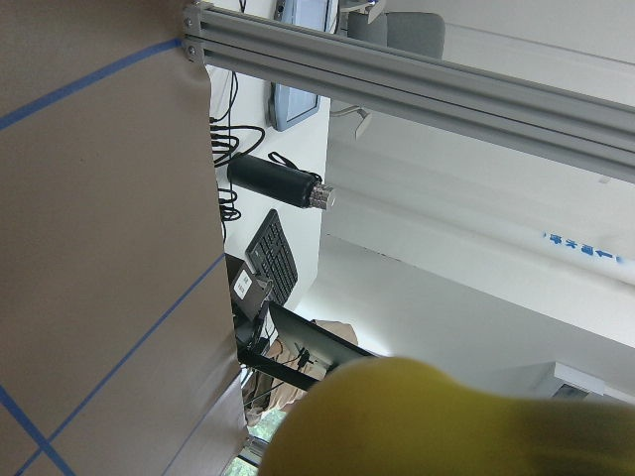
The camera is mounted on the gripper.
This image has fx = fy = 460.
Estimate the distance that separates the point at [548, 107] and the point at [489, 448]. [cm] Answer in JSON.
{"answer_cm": 39.5}

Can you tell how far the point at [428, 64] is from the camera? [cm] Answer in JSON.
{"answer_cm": 45.6}

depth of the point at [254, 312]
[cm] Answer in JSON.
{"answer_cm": 119.5}

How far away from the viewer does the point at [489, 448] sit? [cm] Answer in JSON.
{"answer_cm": 11.3}

